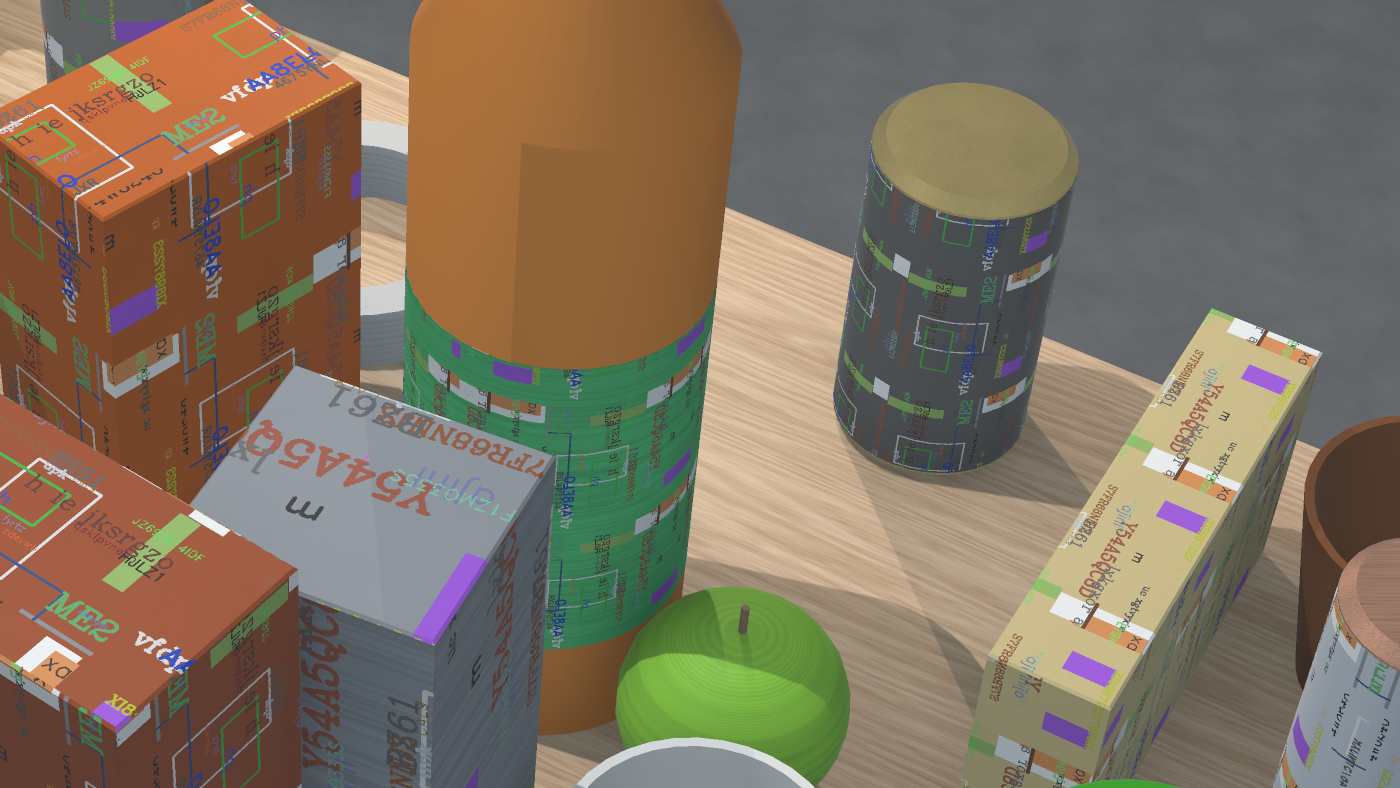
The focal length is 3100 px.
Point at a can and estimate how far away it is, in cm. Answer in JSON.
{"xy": [952, 276], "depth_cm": 97.9}
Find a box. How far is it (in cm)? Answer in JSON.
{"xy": [180, 239], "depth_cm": 89.9}
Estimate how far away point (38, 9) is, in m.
1.189
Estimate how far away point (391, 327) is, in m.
1.052
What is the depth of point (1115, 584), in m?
0.890
